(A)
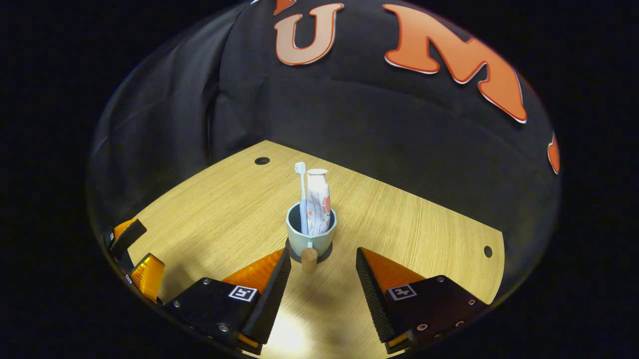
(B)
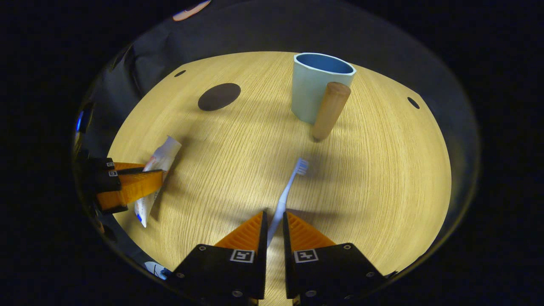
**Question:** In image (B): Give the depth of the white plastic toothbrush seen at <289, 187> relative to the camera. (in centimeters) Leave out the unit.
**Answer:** 14.8

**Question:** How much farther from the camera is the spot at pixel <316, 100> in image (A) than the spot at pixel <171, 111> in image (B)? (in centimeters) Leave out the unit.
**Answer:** 15.2

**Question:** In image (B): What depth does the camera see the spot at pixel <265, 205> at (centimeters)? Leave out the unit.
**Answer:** 14.2

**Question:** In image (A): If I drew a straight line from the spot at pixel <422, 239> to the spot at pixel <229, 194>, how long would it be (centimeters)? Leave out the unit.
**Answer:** 51.6

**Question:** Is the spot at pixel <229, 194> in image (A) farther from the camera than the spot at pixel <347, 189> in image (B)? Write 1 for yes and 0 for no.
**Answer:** 1

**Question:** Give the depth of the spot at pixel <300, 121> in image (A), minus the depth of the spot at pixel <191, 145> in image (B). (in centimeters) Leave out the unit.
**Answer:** 27.3

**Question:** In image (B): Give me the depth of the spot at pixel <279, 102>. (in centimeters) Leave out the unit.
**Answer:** 20.3

